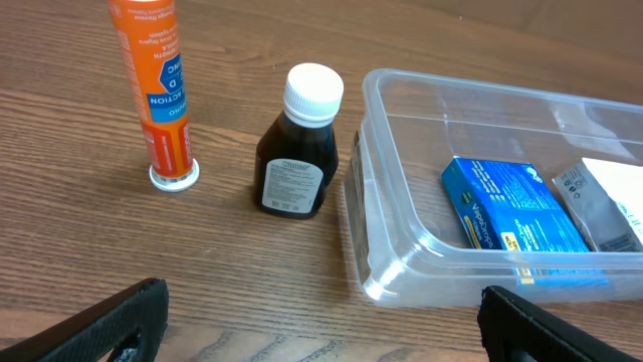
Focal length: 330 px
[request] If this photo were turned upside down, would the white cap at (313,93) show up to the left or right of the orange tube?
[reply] left
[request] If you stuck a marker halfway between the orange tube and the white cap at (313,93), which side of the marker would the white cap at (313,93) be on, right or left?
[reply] right
